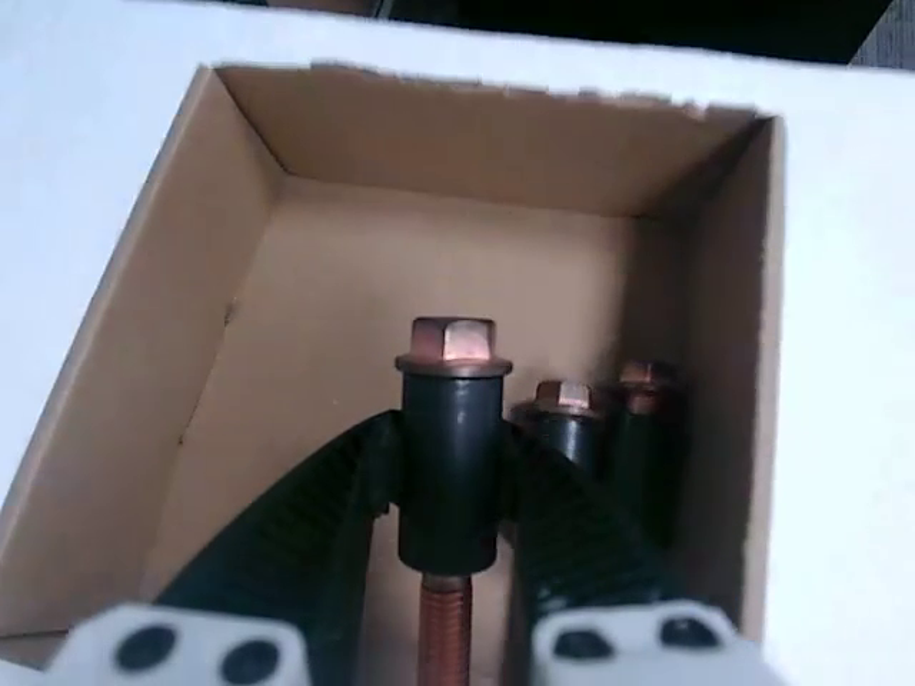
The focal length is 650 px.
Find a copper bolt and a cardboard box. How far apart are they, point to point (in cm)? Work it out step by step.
Copper bolt: at (446, 596), depth ≈ 12.8 cm
Cardboard box: at (322, 206), depth ≈ 22.0 cm
Difference in the image plane ≈ 10.4 cm
Depth difference = 22.0 - 12.8 = 9.2 cm
Total distance = √(difference in the image plane² + depth difference²) = √(10.4² + 9.2²) = 13.9 cm
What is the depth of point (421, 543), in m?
0.126
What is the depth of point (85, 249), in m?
0.229
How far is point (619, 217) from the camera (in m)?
0.205
